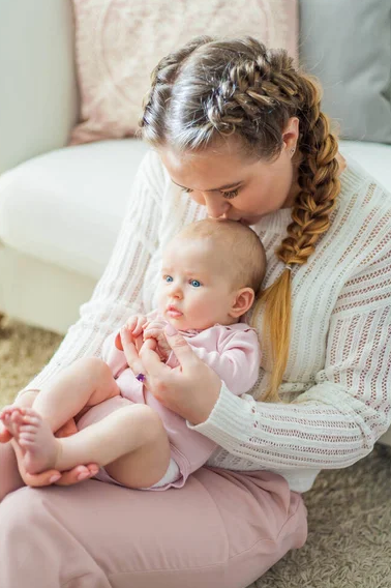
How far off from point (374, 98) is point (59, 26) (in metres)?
0.80

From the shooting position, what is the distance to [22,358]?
2.13m

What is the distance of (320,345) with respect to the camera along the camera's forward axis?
1.31m

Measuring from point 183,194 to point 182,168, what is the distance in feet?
0.86

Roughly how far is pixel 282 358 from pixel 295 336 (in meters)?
0.04

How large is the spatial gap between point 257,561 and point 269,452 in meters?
0.18

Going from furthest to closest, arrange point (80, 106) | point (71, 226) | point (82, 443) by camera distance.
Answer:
point (80, 106)
point (71, 226)
point (82, 443)

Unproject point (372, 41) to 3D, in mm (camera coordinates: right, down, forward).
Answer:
(418, -594, 1894)

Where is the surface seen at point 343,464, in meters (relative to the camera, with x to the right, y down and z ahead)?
(0.24, 0.27, 1.28)

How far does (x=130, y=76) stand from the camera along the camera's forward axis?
78.4 inches

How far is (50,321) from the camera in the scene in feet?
6.78

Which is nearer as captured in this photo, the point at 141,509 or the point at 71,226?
the point at 141,509

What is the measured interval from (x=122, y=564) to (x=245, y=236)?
1.73 feet

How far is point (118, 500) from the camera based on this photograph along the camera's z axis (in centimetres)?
116

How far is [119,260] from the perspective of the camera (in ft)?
4.82

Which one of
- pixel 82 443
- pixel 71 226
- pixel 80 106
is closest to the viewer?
pixel 82 443

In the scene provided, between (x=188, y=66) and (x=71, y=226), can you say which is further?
(x=71, y=226)

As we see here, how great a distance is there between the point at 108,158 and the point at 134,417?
0.93 meters

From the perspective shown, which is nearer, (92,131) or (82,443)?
(82,443)

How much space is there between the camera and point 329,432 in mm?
1234

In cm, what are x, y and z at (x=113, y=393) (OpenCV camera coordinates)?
(-13, 16, 126)

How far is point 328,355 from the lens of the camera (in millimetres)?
1287

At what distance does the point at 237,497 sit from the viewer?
1253 mm
